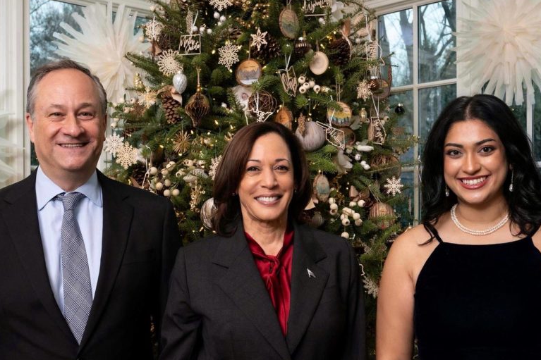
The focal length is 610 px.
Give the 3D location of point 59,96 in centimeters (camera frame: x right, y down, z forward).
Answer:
(-55, -22, 160)

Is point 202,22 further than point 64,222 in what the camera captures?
Yes

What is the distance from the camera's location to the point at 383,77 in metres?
3.36

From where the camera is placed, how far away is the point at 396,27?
353cm

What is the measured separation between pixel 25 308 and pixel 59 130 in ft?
1.51

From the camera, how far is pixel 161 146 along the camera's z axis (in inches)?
106

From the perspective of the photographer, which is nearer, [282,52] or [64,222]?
[64,222]

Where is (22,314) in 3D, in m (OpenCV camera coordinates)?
(-0.62, 0.34, 1.52)

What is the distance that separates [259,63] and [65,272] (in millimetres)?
1351

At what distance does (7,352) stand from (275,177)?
0.82 metres

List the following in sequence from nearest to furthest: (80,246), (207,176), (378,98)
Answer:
(80,246)
(207,176)
(378,98)

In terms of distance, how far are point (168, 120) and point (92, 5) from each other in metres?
0.97

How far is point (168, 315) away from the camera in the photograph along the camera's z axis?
64.2 inches

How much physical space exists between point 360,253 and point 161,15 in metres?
1.41

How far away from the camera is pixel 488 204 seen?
164 centimetres

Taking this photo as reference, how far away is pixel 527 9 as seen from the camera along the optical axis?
8.83 ft

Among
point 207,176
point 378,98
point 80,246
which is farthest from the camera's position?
point 378,98

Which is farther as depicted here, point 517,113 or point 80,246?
point 517,113

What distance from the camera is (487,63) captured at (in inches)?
112

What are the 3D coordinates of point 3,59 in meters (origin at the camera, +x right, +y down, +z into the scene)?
(-1.28, -0.58, 2.96)

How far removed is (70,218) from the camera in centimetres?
163

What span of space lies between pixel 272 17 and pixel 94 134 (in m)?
1.25

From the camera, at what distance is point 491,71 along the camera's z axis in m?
2.84
